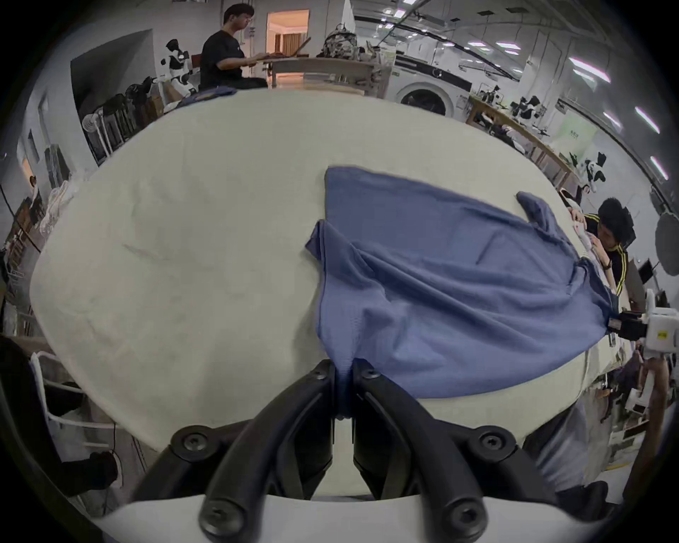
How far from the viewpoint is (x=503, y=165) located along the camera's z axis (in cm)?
47.1

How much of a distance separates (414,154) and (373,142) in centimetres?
8.6

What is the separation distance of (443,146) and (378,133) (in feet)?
0.603

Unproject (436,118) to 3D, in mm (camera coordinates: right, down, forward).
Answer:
(413, -653, 630)

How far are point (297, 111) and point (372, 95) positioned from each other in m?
1.295

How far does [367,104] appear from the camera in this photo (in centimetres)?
54.7

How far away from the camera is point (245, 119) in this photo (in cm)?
35.8

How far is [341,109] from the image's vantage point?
0.465 meters

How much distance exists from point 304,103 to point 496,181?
589mm

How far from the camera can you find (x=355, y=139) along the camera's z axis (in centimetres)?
34.5

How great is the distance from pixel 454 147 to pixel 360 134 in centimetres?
29.2

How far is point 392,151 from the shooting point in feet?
1.101

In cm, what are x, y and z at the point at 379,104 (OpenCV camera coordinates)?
(15.2, -64.0, 58.7)

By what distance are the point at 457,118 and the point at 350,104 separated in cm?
115.9

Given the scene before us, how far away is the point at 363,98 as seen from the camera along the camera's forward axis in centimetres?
61.7

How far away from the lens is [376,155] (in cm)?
31.5

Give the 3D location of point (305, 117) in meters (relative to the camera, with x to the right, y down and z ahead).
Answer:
(-0.083, -0.369, 0.386)

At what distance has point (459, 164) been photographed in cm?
36.8
